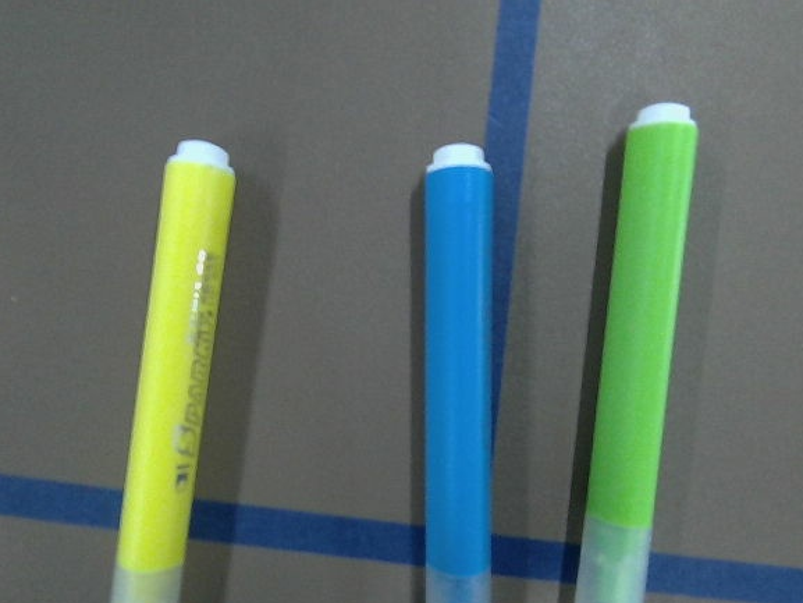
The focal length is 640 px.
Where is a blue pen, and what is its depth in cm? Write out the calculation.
Pixel: (459, 173)
Edges: (427, 405), (489, 405)
Size in the image = 489 - 427 = 62 px
Physical size ≈ 1.4 cm
Depth = focal length · physical size / size in the image = 640 · 1.4 / 62 = 14.5 cm
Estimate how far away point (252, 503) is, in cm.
15.7
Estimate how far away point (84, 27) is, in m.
0.156
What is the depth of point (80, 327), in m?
0.156
